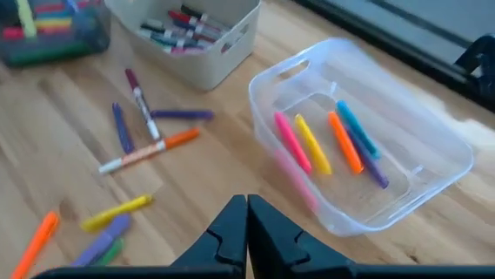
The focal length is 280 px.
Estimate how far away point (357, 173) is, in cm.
33.4
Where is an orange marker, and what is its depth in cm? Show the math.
Pixel: (351, 153)
Edge pixels: (329, 112), (360, 173)
Size in the image = sqrt((360 - 329)^2 + (173 - 112)^2) = 68 px
True size: about 8.6 cm
Depth = focal length * true size / size in the image = 280 * 8.6 / 68 = 35.4 cm
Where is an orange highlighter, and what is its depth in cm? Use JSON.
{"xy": [45, 231], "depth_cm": 32.5}
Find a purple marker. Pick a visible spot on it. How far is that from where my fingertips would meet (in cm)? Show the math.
Where the fingertips would meet: at (248, 205), depth: about 10.9 cm
Purple marker: at (377, 174), depth: about 33.1 cm
Forward = object depth - fingertip depth = 33.1 - 10.9 = 22.2 cm
Right of the fingertips: about 17.3 cm
Down from the fingertips: about 0.2 cm
Straight-line distance = sqrt(forward^2 + right^2 + down^2) = sqrt(22.2^2 + 17.3^2 + 0.2^2) = 28.1 cm
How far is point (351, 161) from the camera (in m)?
0.337
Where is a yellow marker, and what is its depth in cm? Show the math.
Pixel: (319, 157)
Edge pixels: (297, 114), (327, 174)
Size in the image = sqrt((327 - 297)^2 + (174 - 114)^2) = 67 px
True size: about 8.6 cm
Depth = focal length * true size / size in the image = 280 * 8.6 / 67 = 35.9 cm
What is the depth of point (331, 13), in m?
0.437
